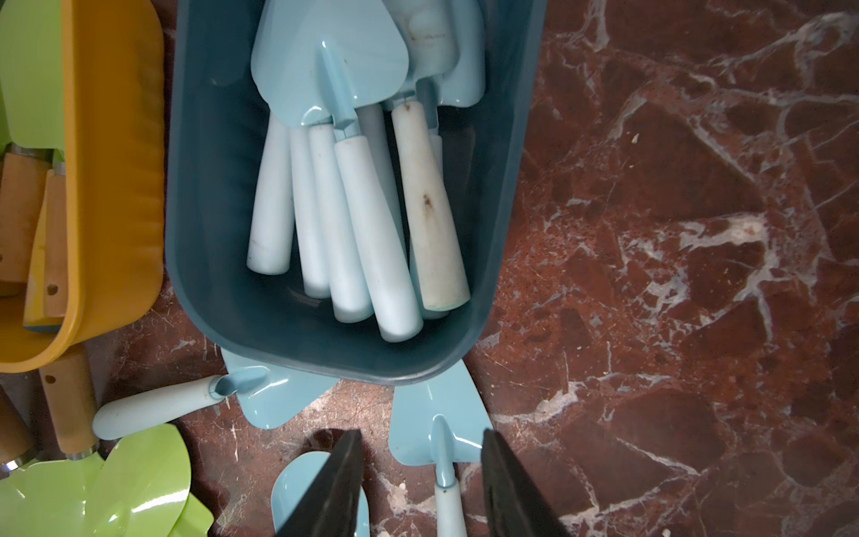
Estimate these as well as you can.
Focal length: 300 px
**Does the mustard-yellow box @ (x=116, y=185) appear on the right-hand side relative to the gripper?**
no

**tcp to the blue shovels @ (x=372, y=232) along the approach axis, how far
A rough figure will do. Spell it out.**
eighty-seven millimetres

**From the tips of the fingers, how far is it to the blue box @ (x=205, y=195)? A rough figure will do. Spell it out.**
one hundred sixty-four millimetres

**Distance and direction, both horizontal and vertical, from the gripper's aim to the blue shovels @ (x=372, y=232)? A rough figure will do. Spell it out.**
left by twenty-six millimetres; up by thirty-four millimetres

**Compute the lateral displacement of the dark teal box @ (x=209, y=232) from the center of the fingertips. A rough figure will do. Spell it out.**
left by one hundred twenty-one millimetres

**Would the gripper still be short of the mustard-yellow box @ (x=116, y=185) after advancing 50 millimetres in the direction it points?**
yes

